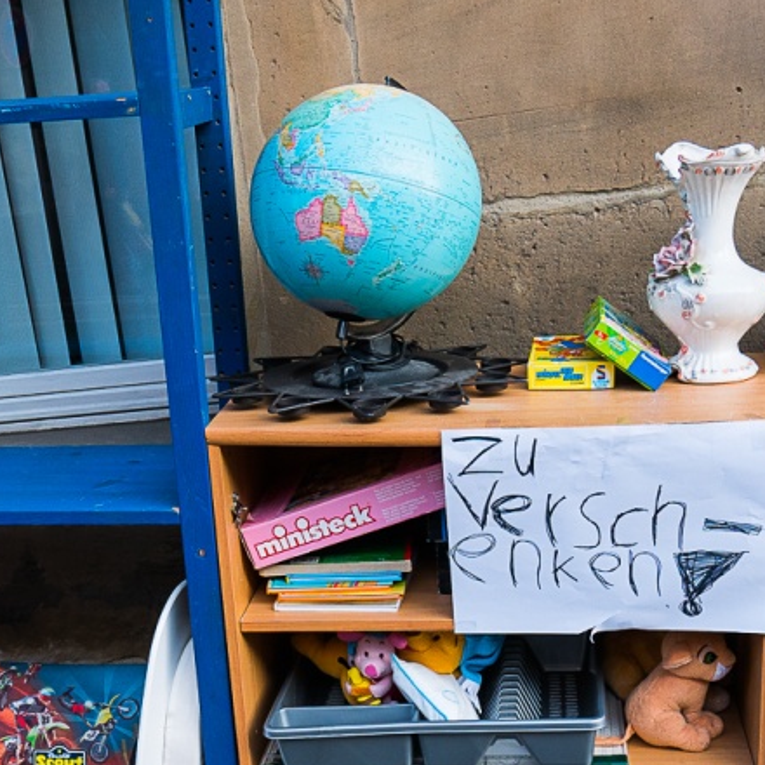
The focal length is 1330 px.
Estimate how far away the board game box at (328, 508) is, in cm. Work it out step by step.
Endpoints: (238, 529), (441, 460)
Physical span ≈ 38.0 cm
Span in pixels = √((441 - 238)² + (529 - 460)²) = 214 px
Distance = focal length · physical span / span in pixels = 1330 · 38.0 / 214 = 236.2 cm
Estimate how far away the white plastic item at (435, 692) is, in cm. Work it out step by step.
Endpoints: (393, 680), (479, 710)
Physical span ≈ 16.5 cm
Span in pixels = √((479 - 393)² + (710 - 680)²) = 91 px
Distance = focal length · physical span / span in pixels = 1330 · 16.5 / 91 = 241.2 cm
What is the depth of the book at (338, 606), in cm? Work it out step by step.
Endpoints: (272, 607), (399, 606)
Physical span ≈ 22.8 cm
Span in pixels = √((399 - 272)² + (607 - 606)²) = 127 px
Distance = focal length · physical span / span in pixels = 1330 · 22.8 / 127 = 238.8 cm
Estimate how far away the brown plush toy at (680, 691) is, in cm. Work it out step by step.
Endpoints: (684, 632), (684, 751)
Physical span ≈ 21.7 cm
Span in pixels = 751 - 632 = 119 px
Distance = focal length · physical span / span in pixels = 1330 · 21.7 / 119 = 242.5 cm
